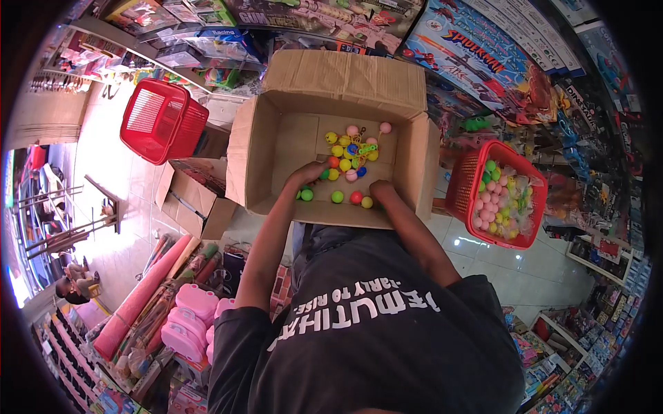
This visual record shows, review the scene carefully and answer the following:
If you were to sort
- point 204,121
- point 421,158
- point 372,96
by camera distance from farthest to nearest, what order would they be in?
point 204,121 > point 421,158 > point 372,96

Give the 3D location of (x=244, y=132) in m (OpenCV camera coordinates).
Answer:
(-0.203, -0.175, 0.443)

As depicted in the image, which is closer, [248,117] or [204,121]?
[248,117]

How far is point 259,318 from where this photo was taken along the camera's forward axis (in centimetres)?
26.7

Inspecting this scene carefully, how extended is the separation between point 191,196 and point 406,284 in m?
1.160

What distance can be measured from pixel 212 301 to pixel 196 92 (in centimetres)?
138.7

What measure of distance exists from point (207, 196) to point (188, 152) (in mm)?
334

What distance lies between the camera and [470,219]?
0.493 metres

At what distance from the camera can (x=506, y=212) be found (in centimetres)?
54.9

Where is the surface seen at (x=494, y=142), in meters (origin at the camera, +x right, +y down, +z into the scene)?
(0.466, -0.187, 0.458)

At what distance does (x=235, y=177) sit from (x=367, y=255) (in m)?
0.373

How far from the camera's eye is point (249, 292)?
0.296m

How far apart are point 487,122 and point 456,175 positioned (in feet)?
1.016

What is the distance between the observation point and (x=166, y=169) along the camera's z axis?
0.938 meters

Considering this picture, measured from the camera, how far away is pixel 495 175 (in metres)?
0.541

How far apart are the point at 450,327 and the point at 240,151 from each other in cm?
51.6

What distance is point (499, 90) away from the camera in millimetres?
335

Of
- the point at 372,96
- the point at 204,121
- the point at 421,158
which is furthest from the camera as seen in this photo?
the point at 204,121

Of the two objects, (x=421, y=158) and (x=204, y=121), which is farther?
(x=204, y=121)

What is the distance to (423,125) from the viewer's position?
0.449 metres

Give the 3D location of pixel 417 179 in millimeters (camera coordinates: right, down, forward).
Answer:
(205, -69, 481)

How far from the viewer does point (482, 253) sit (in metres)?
1.500

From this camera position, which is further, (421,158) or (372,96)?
(421,158)
